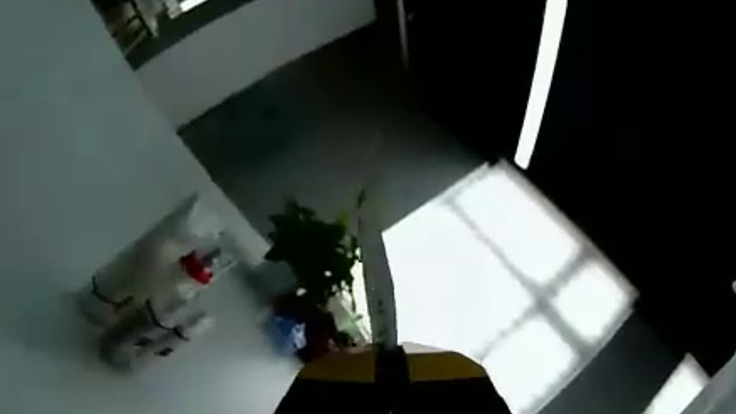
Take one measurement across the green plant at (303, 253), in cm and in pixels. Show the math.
Physical span ≈ 26.4 cm
Edge pixels: (272, 242), (351, 271)
Span in pixels = √((351 − 272)² + (271 − 242)²) = 84 px
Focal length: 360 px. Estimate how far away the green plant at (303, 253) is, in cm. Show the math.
Depth = focal length × physical span / span in pixels = 360 × 26.4 / 84 = 113.1 cm
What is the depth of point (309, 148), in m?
3.114
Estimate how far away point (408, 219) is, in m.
2.720
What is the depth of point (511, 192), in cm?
277.4
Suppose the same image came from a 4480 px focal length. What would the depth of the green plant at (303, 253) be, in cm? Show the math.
Depth = focal length × physical span / span in pixels = 4480 × 26.4 / 84 = 1408.0 cm
